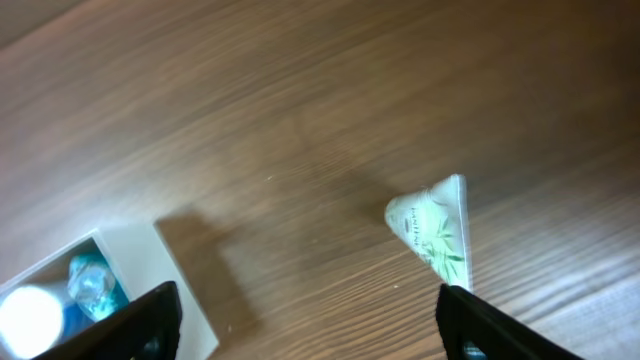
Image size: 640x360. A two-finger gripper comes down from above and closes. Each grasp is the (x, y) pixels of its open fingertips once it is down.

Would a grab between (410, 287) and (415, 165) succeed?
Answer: No

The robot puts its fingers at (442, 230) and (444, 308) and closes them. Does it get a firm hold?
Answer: No

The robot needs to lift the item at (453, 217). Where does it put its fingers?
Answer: [[446, 164], [450, 287]]

